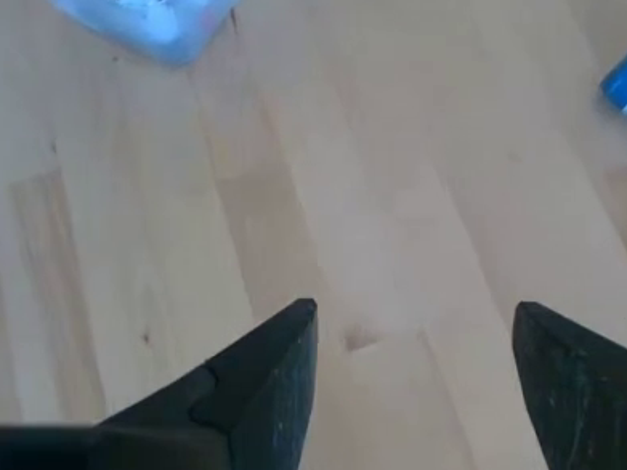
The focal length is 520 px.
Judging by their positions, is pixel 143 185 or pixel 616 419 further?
pixel 143 185

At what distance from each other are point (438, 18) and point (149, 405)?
1.228 ft

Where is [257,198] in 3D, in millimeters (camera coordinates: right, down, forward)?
(-35, -23, 341)

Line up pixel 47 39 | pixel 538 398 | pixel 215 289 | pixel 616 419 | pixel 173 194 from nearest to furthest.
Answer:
1. pixel 616 419
2. pixel 538 398
3. pixel 215 289
4. pixel 173 194
5. pixel 47 39

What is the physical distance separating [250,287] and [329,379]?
73 mm

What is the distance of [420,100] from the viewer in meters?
0.356

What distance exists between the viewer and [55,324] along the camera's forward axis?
1.067ft

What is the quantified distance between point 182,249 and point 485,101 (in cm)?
22.5

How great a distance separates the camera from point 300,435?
0.093m

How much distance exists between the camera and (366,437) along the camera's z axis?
29.0 centimetres

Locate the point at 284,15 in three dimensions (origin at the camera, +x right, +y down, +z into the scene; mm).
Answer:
(-20, -160, 386)

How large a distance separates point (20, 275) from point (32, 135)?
3.80 inches

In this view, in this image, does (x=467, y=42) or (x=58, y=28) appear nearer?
(x=467, y=42)

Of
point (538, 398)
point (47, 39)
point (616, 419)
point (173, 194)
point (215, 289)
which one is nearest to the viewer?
point (616, 419)

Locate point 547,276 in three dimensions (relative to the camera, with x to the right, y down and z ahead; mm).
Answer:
(146, 26, 310)

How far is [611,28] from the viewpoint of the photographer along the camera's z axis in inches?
14.33

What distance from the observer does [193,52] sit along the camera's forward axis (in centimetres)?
37.4

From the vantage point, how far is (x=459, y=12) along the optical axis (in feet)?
1.237

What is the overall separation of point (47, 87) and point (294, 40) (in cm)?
17.3

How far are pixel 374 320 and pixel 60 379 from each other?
7.33 inches

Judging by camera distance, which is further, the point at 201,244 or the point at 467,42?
the point at 467,42

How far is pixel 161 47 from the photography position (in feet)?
1.157

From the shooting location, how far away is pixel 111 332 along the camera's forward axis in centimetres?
32.1
